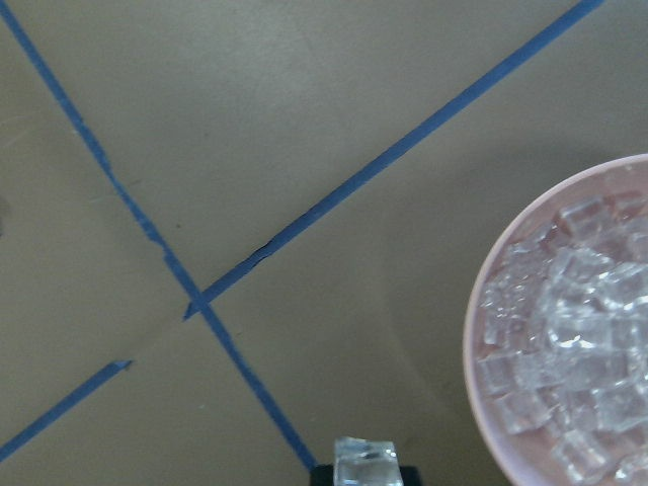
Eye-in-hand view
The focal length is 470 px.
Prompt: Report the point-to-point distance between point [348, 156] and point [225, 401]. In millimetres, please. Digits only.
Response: 207

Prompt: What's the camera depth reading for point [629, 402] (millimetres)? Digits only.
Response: 262

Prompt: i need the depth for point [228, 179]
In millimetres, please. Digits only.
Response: 362

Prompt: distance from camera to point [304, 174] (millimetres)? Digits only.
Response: 353

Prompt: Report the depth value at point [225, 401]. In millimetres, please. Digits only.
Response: 354

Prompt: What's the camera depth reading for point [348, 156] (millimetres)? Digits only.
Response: 349

